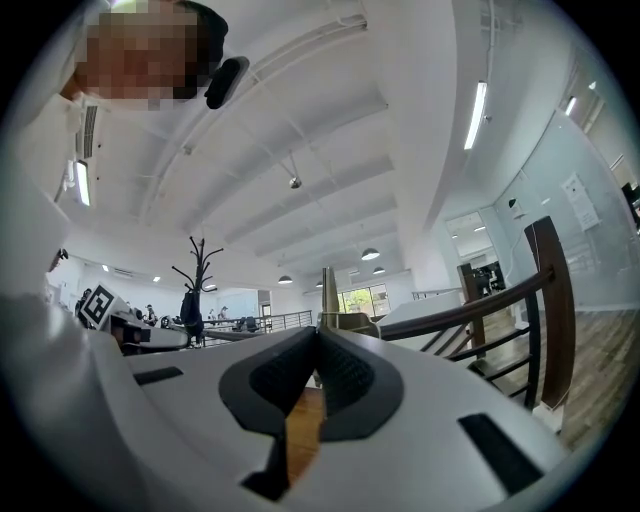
Can you see whether the point at (x=415, y=142) or the point at (x=285, y=124) is farther from the camera?
The point at (x=285, y=124).
What is the range offset of the point at (x=306, y=229) behind the point at (x=203, y=210) (metres)?
Roughly 1.70 m.
How far from the camera would you say the point at (x=279, y=138) is (metres)?
Roughly 2.15 m.
